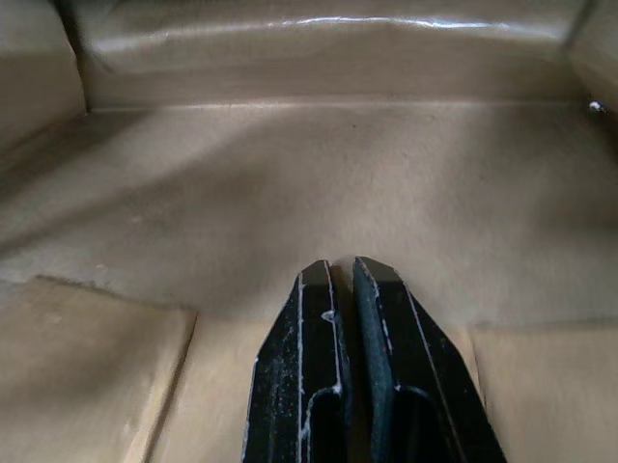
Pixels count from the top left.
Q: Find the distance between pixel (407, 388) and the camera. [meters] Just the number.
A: 0.061
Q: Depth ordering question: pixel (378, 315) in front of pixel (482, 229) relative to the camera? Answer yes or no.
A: Yes.
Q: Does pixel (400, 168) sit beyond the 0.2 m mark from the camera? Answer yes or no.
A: No.
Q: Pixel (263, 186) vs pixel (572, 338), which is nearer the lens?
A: pixel (572, 338)
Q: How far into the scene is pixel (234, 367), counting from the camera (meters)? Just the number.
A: 0.092
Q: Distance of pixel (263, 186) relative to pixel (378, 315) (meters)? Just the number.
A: 0.066
